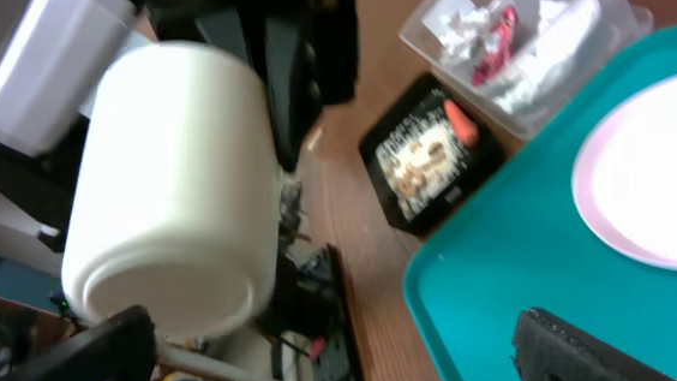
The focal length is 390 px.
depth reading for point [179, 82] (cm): 13.2
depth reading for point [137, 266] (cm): 9.8
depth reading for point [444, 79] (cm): 72.5
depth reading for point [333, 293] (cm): 58.9
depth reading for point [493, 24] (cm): 65.9
